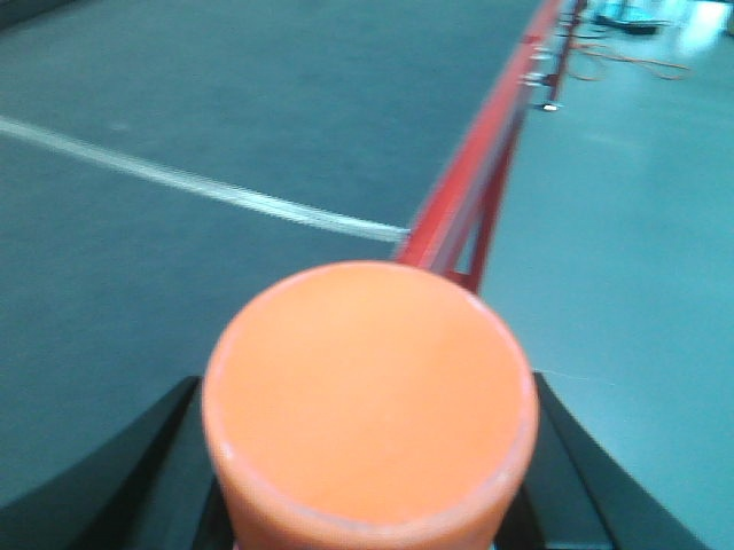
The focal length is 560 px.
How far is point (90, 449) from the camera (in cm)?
39.7
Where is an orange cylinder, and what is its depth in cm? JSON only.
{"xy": [371, 401], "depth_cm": 8.5}
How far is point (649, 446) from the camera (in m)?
1.30
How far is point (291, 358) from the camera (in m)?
0.09
